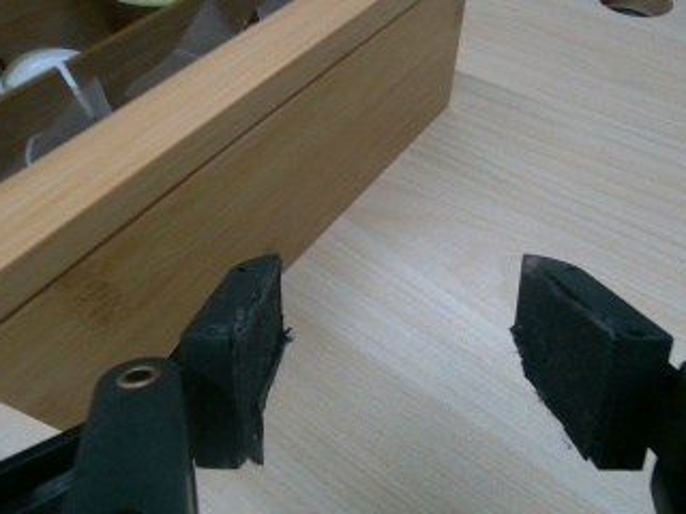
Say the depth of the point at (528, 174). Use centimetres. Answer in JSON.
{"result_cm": 22.6}
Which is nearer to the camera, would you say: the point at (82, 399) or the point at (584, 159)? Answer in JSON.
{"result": "point at (82, 399)"}
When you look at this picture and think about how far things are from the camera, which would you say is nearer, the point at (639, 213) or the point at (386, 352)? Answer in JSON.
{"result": "point at (386, 352)"}
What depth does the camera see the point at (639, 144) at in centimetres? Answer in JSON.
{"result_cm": 23.4}
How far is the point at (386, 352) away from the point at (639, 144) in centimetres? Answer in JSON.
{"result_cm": 17.6}
